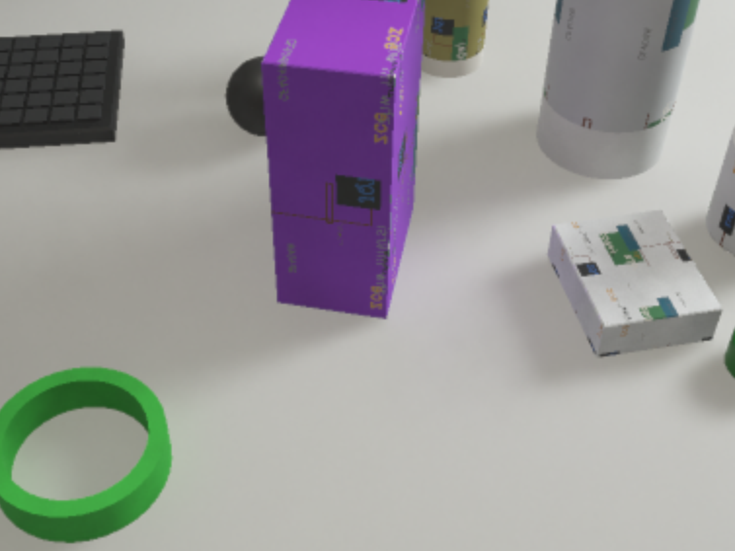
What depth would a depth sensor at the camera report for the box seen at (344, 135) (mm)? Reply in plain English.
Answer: It's 558 millimetres away.
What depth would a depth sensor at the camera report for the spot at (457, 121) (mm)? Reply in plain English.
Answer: It's 790 millimetres away.
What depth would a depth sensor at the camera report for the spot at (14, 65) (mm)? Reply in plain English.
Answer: It's 810 millimetres away.
